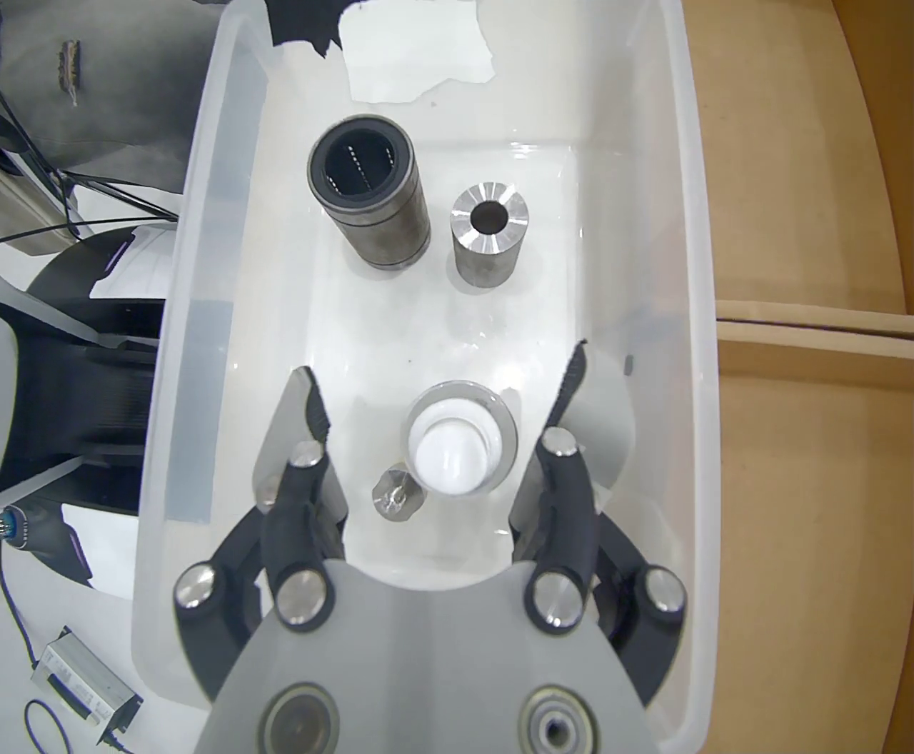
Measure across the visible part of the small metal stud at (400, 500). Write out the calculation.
Physical span ≈ 2.4 cm
Opposite edges: (382, 474), (411, 516)
Span in pixels = √((411 - 382)² + (516 - 474)²) = 51 px
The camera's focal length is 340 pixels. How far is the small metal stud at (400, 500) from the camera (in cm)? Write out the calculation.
Distance = focal length · physical span / span in pixels = 340 · 2.4 / 51 = 16.0 cm
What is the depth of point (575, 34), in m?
0.15
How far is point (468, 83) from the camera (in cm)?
18.0
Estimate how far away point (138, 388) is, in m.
0.51
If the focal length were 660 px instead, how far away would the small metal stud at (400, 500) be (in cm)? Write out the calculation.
Distance = focal length · physical span / span in pixels = 660 · 2.4 / 51 = 31.1 cm
